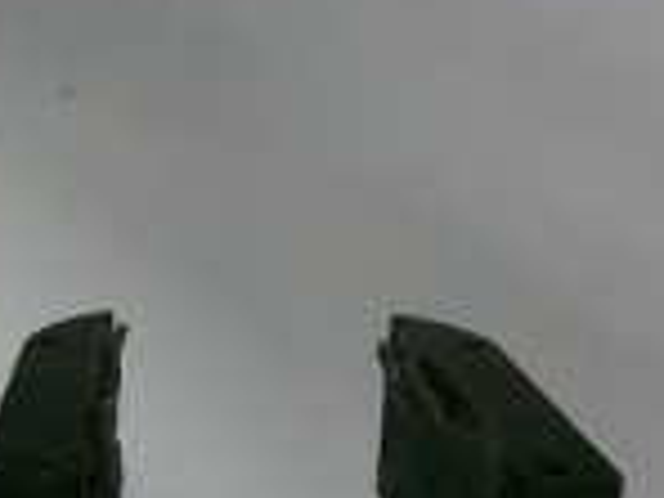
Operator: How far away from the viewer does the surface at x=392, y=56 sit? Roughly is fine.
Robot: Approx. 23 centimetres
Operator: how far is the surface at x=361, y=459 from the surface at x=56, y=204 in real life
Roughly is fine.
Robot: Approx. 9 centimetres
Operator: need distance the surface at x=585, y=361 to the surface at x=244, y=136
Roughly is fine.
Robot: Approx. 9 centimetres
